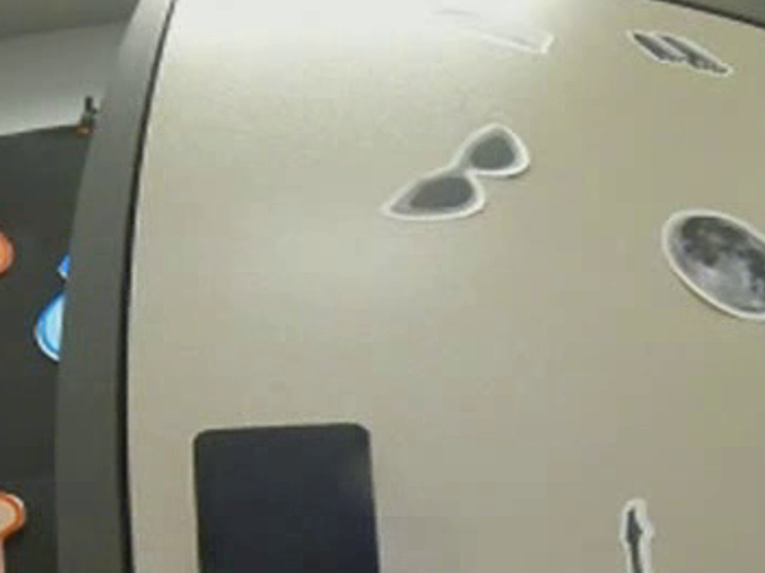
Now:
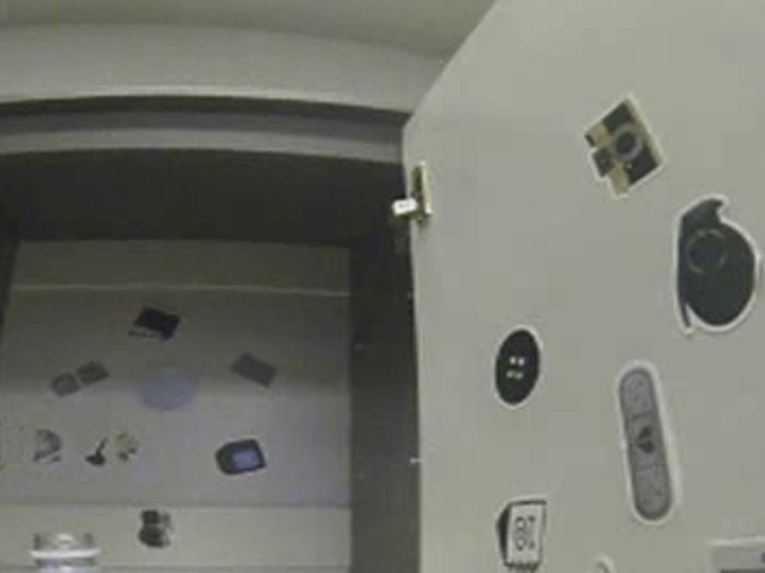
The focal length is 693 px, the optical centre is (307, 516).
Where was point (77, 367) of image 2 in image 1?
hidden
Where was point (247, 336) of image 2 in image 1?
hidden
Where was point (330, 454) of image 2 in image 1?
hidden
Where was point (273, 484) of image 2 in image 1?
hidden
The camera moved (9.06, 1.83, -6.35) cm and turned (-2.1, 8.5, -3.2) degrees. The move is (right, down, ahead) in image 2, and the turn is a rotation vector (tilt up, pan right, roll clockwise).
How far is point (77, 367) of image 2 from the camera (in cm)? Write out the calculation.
Same point in image 1: hidden, so can't triangulate
Depth ≈ 77.1 cm
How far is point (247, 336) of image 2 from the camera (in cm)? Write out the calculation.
Same point in image 1: hidden, so can't triangulate
Depth ≈ 80.6 cm
